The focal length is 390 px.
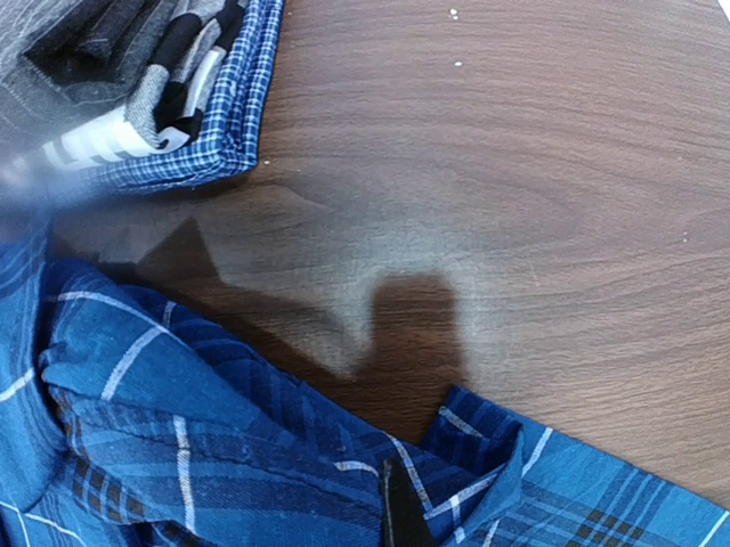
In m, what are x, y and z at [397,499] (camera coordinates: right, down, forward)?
(0.006, 0.048, 0.071)

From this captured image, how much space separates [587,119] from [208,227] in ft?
0.611

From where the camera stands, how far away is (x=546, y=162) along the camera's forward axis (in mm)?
154

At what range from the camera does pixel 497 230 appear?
6.01 inches

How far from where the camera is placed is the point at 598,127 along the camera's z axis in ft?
0.504

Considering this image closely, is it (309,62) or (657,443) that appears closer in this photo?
(657,443)

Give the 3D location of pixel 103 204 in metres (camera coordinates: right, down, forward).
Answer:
(-0.148, -0.037, 0.177)

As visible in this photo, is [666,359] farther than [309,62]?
No

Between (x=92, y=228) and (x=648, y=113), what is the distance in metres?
0.303

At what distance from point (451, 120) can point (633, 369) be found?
0.137m

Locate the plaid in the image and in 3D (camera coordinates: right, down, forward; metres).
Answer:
[172, 457], at (-0.055, 0.052, 0.090)

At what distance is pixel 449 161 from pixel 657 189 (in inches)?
4.09

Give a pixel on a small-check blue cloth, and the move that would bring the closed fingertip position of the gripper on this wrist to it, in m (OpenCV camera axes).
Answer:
(234, 127), offset (-0.063, -0.119, 0.065)

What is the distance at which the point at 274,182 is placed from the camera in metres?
0.166

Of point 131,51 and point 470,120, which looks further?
point 470,120

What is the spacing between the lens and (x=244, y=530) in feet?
0.274

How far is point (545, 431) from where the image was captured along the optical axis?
0.139m

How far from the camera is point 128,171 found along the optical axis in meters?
0.147

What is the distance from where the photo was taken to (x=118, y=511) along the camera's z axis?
85 mm
